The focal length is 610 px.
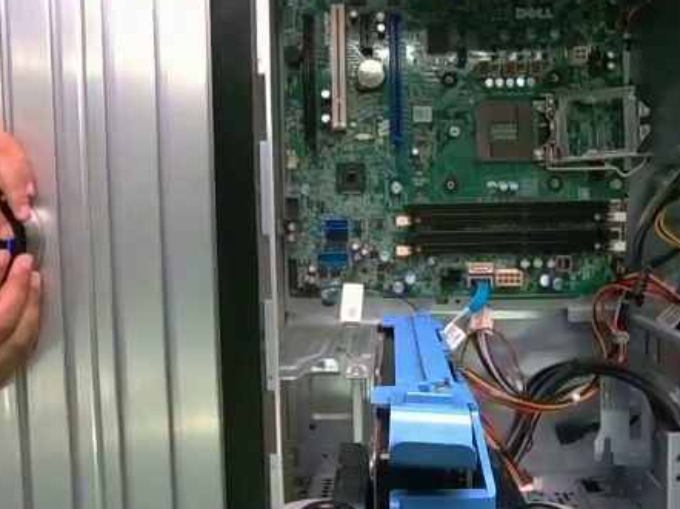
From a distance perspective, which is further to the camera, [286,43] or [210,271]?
[210,271]

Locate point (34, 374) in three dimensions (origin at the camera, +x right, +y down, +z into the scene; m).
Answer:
(-0.237, 0.093, 0.492)

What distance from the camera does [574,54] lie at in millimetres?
408

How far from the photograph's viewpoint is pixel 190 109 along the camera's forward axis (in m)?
0.465

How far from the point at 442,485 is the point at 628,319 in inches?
13.26

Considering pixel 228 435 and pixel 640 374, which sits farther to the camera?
pixel 640 374

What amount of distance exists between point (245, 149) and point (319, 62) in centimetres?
17.2

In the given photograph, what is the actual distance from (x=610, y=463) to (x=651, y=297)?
0.466 feet

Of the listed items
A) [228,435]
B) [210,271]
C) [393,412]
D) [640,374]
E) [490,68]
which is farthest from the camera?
[210,271]

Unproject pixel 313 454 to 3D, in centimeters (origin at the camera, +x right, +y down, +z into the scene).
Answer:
(-2.0, 15.3, 47.2)

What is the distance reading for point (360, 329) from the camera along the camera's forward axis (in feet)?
1.414

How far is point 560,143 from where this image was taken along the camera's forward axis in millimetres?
419

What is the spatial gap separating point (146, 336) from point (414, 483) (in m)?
0.394

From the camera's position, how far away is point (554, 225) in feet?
1.402

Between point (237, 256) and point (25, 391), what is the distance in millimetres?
306

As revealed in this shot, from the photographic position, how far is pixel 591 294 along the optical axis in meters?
0.442

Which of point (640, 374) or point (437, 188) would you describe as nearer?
point (640, 374)

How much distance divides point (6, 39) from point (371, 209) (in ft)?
1.011

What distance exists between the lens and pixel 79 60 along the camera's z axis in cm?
46.9

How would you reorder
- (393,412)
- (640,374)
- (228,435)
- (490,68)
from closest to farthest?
(393,412)
(228,435)
(640,374)
(490,68)

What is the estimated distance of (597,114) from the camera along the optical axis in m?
0.419

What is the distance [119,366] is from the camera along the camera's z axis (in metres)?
0.489

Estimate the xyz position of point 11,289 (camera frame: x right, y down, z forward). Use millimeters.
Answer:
(-236, 25, 453)
